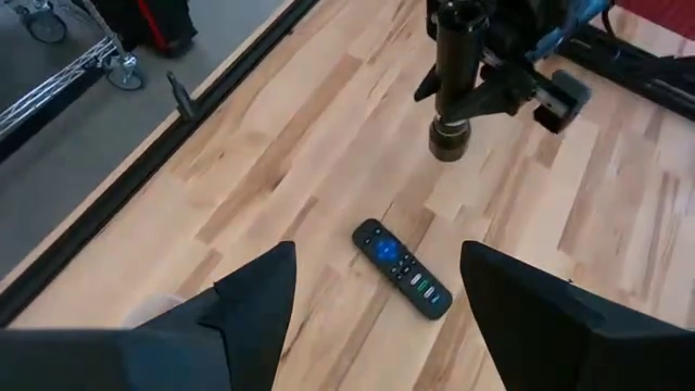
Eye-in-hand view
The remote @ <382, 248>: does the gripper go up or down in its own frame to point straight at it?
down
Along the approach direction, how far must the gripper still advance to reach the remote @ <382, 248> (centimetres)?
29.1 centimetres
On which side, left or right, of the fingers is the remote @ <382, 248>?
right
